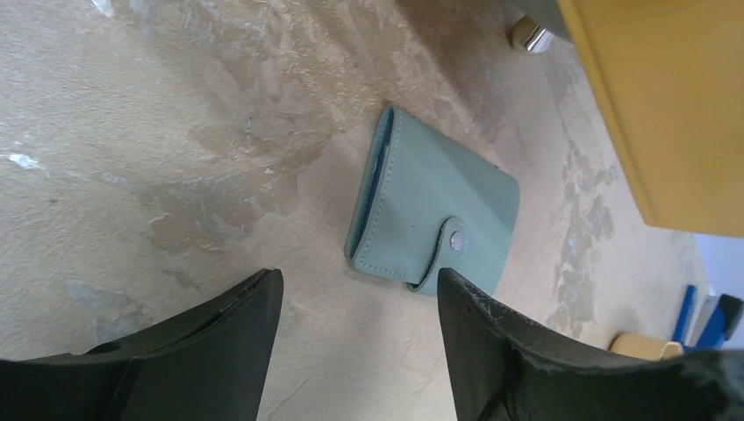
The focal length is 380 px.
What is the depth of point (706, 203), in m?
0.123
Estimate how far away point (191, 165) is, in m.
0.133
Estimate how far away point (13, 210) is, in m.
0.105
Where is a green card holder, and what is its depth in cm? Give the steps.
Pixel: (438, 202)
Edges: (413, 290), (455, 142)
Span in pixels = sqrt((455 - 413)^2 + (290 - 142)^2) = 154 px
Actual span ≈ 8.0 cm
Distance from the camera = focal length * actual span / span in pixels = 380 * 8.0 / 154 = 19.7 cm
